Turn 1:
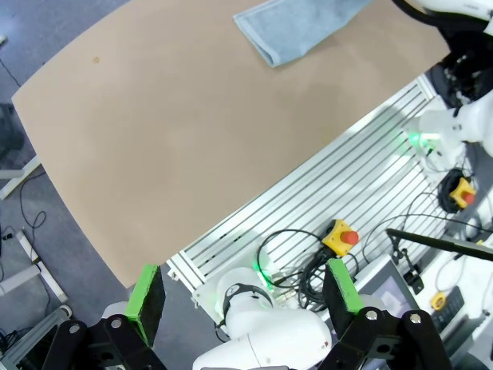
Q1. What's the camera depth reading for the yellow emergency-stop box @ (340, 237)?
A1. 29.9 in.

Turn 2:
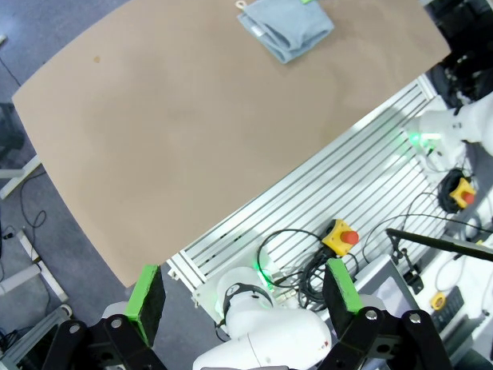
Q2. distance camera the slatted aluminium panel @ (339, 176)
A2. 32.3 in.

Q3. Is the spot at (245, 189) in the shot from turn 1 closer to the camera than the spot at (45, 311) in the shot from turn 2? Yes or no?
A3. Yes.

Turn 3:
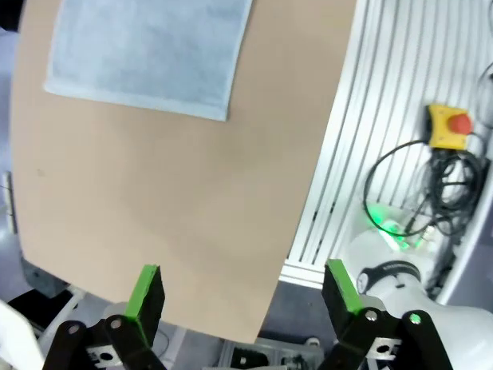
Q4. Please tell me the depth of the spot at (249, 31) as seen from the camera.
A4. 14.3 in.

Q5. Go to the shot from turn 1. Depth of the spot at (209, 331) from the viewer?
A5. 61.3 in.

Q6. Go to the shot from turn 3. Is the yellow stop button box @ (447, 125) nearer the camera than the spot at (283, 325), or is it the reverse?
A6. The yellow stop button box @ (447, 125).

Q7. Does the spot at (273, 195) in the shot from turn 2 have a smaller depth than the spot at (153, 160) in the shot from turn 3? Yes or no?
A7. No.

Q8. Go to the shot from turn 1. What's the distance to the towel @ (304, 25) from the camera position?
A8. 25.8 in.

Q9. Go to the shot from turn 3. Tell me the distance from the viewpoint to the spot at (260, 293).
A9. 19.5 in.

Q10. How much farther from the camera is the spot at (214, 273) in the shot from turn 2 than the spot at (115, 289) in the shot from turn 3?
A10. 9.7 in.

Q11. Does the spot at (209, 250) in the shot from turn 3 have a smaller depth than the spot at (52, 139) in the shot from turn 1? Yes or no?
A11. Yes.

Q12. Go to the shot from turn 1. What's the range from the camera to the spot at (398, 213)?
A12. 33.6 in.

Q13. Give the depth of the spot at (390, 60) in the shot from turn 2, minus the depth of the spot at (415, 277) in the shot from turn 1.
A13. -5.0 in.

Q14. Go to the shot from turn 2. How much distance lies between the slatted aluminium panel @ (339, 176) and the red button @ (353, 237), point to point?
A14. 7.4 in.

